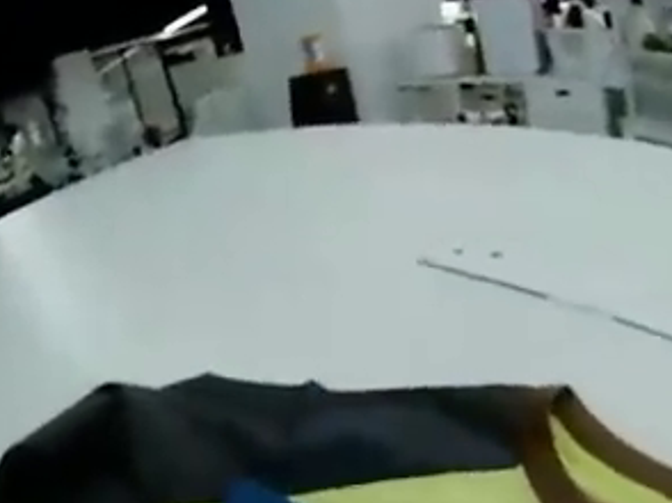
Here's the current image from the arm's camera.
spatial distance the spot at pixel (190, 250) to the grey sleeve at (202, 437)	0.357m
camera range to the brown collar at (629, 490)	0.164m
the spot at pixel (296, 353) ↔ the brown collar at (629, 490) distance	0.223m
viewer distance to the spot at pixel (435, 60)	2.405m
